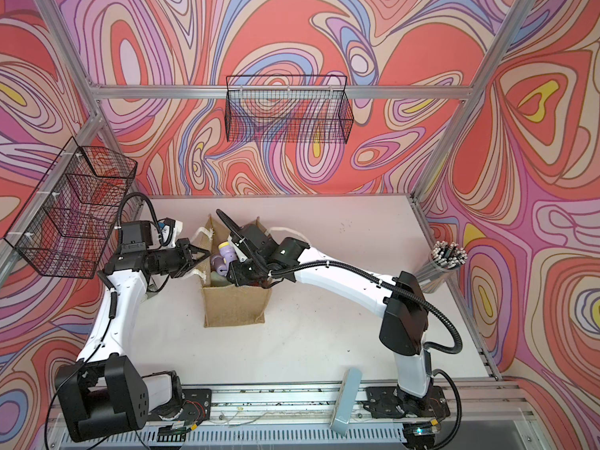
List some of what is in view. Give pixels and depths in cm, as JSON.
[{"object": "small green white device", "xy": [149, 294], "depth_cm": 92.8}, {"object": "grey blue bar", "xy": [353, 375], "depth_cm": 77.3}, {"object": "cup of pens", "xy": [444, 259], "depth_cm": 82.3}]
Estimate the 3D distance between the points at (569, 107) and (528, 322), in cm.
51.6
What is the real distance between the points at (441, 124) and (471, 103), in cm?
10.7
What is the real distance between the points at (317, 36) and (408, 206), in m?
0.746
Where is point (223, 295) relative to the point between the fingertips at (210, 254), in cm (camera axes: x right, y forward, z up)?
4.4, -6.1, -9.5
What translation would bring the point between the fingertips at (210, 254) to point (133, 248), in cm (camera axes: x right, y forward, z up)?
-13.7, -15.7, 2.8
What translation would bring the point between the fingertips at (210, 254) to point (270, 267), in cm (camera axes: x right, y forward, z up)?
15.7, -19.5, -0.7
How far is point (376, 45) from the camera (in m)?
0.835
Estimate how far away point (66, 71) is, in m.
0.821
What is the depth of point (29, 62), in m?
0.696
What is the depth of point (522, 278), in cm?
74.8
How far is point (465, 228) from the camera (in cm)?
97.1
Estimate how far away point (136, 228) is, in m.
0.632
